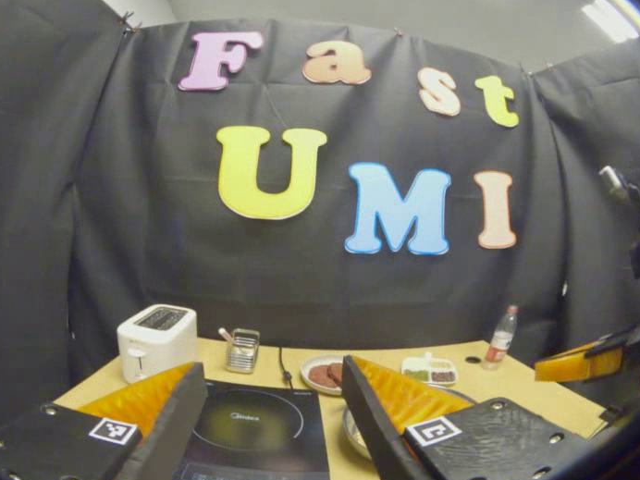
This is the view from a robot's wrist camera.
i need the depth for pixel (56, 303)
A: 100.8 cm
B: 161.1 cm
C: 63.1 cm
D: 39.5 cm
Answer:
C
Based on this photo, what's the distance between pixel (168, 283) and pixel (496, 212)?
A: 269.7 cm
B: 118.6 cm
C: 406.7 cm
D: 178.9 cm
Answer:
B
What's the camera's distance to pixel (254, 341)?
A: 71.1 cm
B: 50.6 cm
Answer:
A
